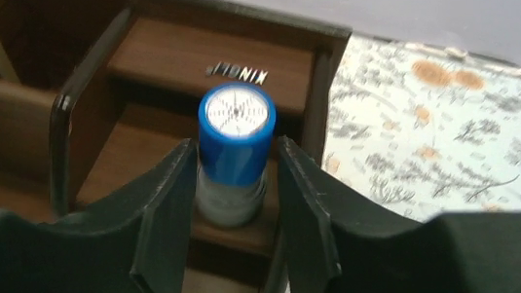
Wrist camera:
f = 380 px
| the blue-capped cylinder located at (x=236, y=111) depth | 13.3 cm. |
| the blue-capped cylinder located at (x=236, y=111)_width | 2.5 cm. |
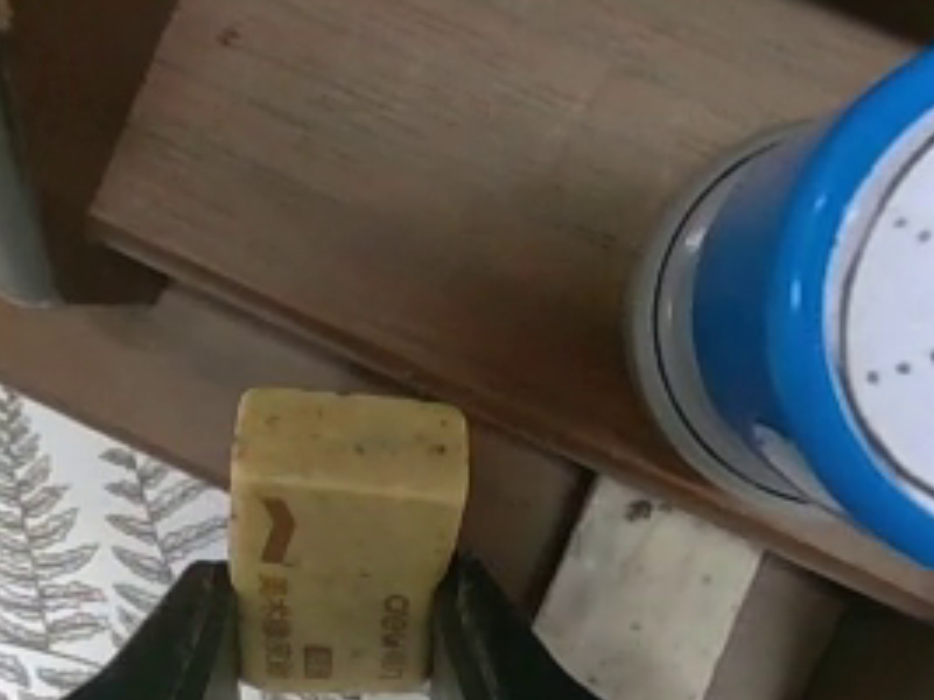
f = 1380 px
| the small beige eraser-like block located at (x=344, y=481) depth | 12.5 cm. |
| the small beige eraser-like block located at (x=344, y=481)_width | 2.1 cm. |
